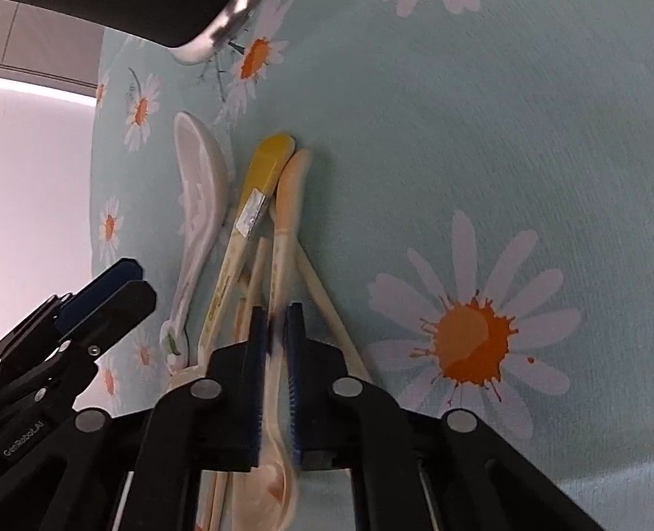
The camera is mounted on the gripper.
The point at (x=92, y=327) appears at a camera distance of 6 in.
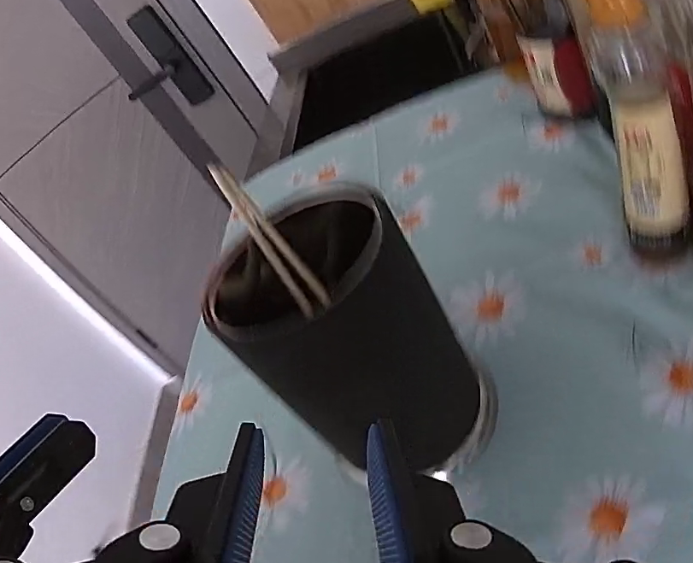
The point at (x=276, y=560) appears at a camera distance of 12 in.
